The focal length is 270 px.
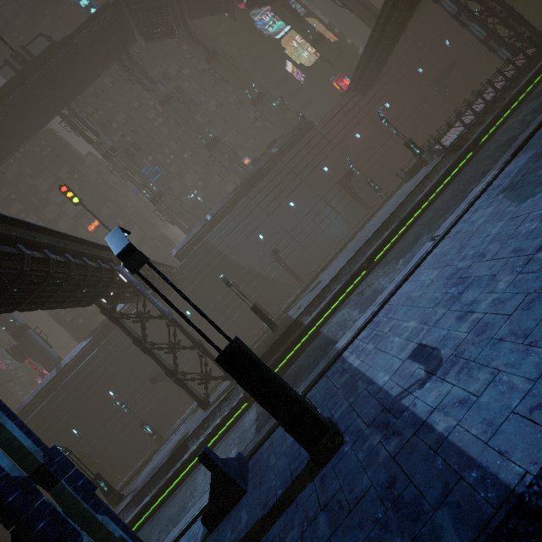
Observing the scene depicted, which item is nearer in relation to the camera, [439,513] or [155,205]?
[439,513]

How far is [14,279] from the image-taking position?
35.0 feet

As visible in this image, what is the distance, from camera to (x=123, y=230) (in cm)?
550

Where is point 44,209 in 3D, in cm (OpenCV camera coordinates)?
(-3581, -971, 4284)

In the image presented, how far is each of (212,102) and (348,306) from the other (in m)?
45.6

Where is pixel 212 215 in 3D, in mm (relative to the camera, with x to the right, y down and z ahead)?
(-7044, -6735, 32906)

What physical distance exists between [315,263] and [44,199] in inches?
1726

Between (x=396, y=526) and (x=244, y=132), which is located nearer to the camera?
(x=396, y=526)

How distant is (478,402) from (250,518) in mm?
4543

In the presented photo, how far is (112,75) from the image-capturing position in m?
45.0

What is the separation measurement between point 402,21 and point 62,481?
122 feet

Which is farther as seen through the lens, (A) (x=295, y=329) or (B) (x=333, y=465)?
(A) (x=295, y=329)

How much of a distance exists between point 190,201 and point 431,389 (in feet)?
141

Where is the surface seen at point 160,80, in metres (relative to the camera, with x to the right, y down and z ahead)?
(-18.47, -31.77, 45.28)

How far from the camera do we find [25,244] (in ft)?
37.7

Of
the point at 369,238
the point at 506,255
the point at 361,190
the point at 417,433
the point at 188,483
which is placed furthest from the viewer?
the point at 361,190

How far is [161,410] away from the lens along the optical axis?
1200 inches

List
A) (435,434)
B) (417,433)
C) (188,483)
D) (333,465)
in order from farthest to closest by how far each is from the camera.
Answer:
(188,483)
(333,465)
(417,433)
(435,434)

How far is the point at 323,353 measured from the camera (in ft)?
38.7

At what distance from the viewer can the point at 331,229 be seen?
108 ft

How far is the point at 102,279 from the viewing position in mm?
16203

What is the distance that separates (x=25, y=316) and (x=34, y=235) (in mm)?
92532

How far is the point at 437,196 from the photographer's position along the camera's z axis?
632 inches
